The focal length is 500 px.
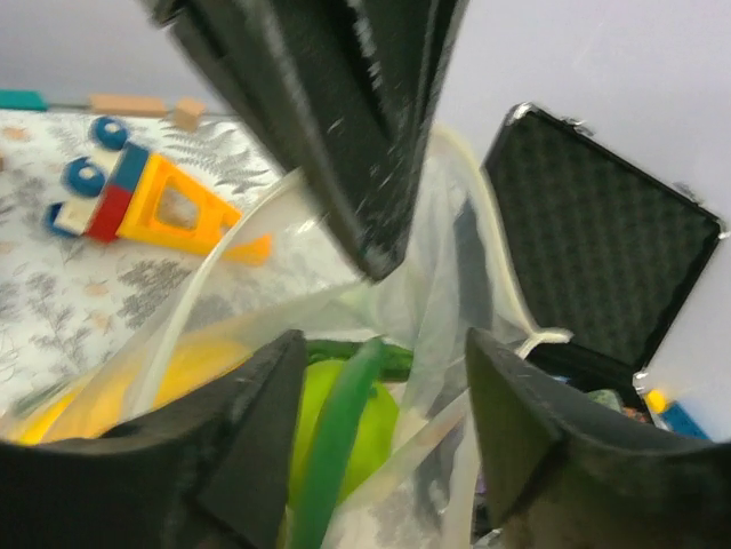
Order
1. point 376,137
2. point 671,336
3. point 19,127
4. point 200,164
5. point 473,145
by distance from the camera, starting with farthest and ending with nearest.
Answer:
point 473,145 > point 671,336 > point 200,164 > point 19,127 > point 376,137

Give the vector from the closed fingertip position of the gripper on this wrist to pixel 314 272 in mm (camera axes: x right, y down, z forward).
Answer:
(-54, -22, 333)

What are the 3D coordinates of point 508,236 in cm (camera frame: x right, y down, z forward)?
(14.8, -3.9, 50.3)

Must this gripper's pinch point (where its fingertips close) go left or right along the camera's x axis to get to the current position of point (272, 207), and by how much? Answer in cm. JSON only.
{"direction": "left", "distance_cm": 3.0}

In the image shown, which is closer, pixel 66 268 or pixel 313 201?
pixel 313 201

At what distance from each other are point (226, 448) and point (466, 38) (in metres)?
0.784

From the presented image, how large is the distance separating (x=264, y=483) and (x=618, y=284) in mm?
537

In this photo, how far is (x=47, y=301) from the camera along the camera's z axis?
1.158 feet

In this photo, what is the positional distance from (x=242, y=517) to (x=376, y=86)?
0.094m

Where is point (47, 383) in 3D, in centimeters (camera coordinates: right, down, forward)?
(-20.1, 6.9, 31.7)

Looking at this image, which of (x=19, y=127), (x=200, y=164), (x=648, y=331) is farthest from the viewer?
(x=648, y=331)

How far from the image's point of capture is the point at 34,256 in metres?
0.372

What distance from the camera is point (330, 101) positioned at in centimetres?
11.1

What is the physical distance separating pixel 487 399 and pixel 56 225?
375mm

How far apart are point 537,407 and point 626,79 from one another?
2.109ft

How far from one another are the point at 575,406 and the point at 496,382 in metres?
0.023

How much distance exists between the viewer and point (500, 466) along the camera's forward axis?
0.331 ft

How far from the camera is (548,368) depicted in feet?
1.723

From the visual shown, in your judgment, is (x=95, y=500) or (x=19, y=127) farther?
(x=19, y=127)

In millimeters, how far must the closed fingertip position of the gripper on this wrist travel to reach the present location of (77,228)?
314

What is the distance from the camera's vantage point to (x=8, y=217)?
0.383m

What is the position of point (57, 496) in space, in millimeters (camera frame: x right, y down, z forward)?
(-28, 20, 46)

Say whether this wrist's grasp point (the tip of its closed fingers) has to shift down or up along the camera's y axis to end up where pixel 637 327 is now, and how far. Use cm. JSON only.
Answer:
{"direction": "down", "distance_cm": 4.3}

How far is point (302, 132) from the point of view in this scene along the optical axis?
0.348 feet

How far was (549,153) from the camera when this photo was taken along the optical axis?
1.572 feet

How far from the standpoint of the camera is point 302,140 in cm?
10.8

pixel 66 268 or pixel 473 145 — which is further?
pixel 473 145
